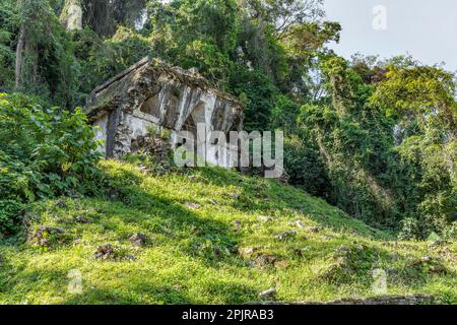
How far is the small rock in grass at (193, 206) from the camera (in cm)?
1162.1
